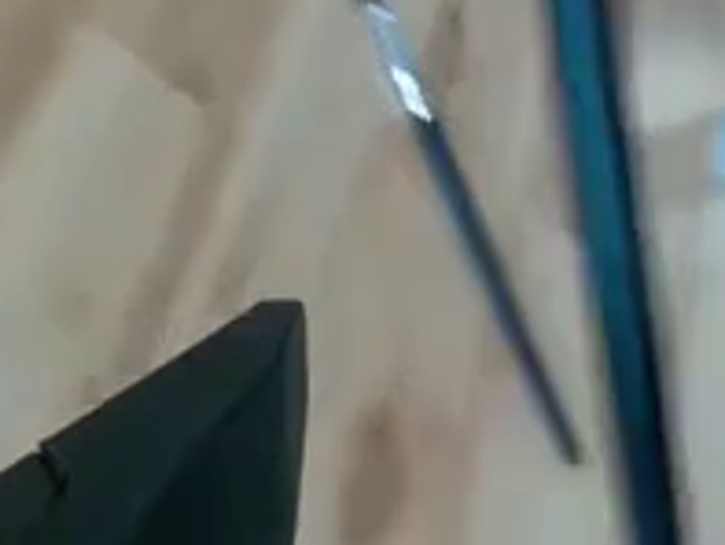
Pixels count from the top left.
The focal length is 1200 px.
How much distance separates the camera from the surface at 712,163? Roughly is fine. Tell me briefly.

About 0.43 m from the camera.

In this picture, how far from the camera is the surface at 564,274? Roughly is fine. Tell me briefly.

0.35 m from the camera.

Tell me the distance from the viewpoint to the surface at 682,38. Roughly is fine. Tell me briefly.

0.43 m, roughly.

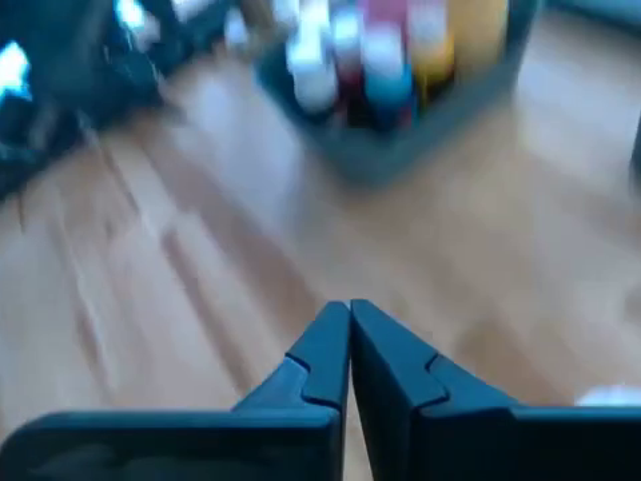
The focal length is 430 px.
How much distance separates the camera from the surface at 140,131? Roughly is fine. Tell me briefly.

About 0.51 m from the camera.

In this picture, how far from the camera is the surface at 63,398? Roughly is fine. Tell me briefly.

0.35 m from the camera.

Tell me the distance from the viewpoint to the surface at 406,193. Roughly is fine. Tell me briefly.

0.35 m, roughly.

